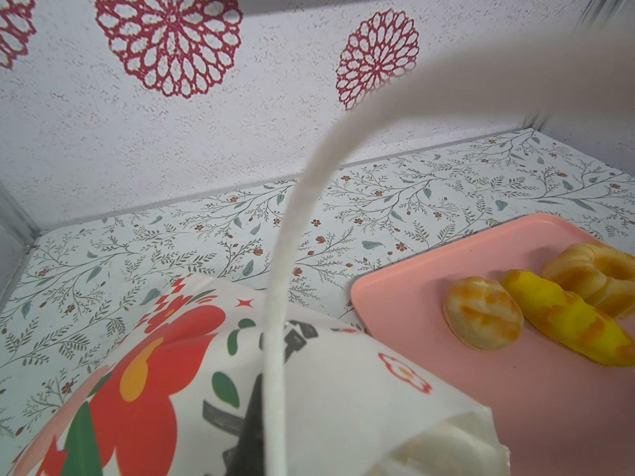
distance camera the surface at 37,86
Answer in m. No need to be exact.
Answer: about 0.34 m
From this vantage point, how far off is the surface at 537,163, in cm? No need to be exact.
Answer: about 63 cm
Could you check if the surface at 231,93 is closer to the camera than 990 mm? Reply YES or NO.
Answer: YES
